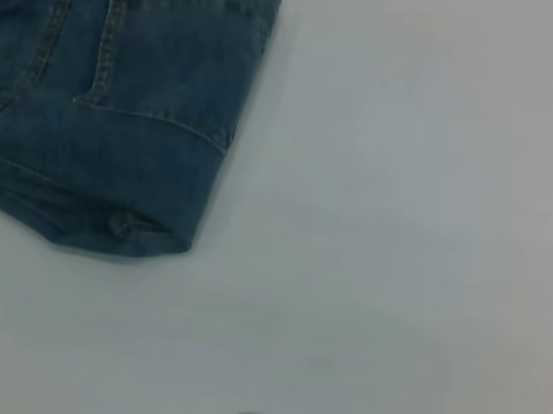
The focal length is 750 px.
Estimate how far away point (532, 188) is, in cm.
49.5
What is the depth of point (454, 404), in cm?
42.6
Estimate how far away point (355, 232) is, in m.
0.48
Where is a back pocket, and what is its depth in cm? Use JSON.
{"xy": [180, 53], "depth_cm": 50.2}
